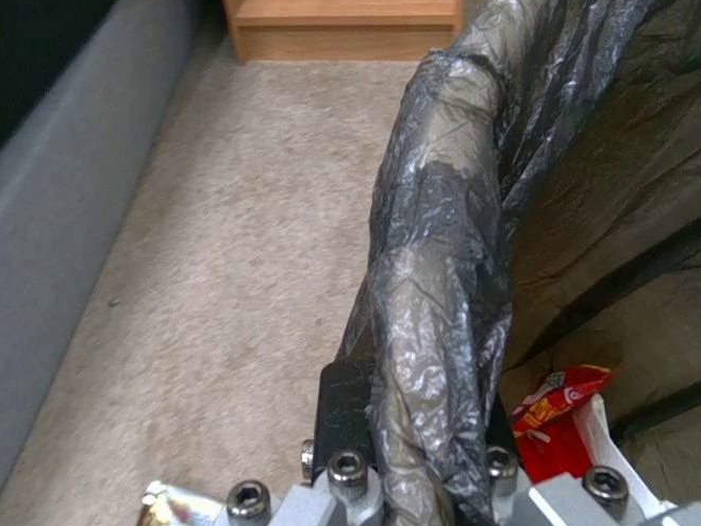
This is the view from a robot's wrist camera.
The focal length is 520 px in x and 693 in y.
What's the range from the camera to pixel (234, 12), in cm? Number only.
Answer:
91.9
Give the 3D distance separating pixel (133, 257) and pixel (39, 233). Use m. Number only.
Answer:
0.138
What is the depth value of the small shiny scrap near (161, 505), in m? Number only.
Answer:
0.473
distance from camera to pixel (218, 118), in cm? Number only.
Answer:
86.5
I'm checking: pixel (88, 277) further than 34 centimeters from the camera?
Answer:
Yes.
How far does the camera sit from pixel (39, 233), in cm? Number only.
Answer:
58.7
